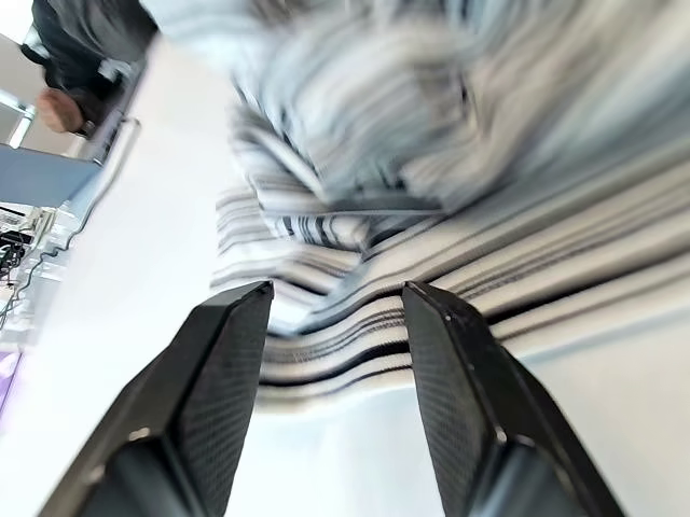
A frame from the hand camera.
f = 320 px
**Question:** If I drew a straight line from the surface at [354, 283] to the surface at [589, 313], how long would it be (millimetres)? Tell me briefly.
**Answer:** The distance is about 70 millimeters.

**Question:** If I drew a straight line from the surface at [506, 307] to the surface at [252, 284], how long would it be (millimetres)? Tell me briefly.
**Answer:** The distance is about 72 millimeters.

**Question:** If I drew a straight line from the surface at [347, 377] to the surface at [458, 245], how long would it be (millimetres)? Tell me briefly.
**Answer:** The distance is about 58 millimeters.

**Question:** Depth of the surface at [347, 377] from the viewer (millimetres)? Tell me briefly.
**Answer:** Its depth is about 112 millimeters.

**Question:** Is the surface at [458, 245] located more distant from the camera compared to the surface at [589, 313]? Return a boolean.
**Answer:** true

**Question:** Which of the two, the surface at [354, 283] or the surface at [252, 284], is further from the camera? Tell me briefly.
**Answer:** The surface at [354, 283], by depth.

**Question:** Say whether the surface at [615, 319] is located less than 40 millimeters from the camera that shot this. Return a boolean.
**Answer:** false

